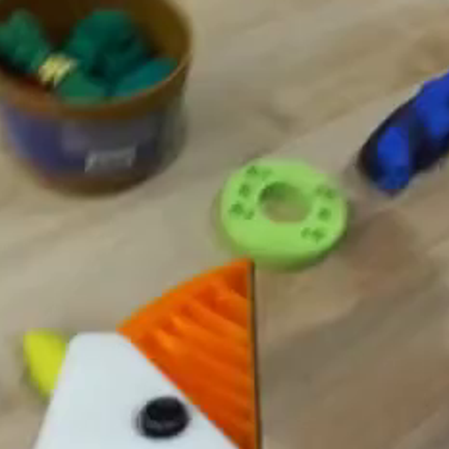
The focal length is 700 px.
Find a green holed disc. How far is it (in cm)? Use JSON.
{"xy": [282, 209], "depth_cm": 50.6}
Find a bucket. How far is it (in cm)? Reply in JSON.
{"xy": [97, 147], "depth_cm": 44.5}
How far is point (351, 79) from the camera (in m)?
0.60
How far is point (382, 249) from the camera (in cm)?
49.9
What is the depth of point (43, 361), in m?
0.39
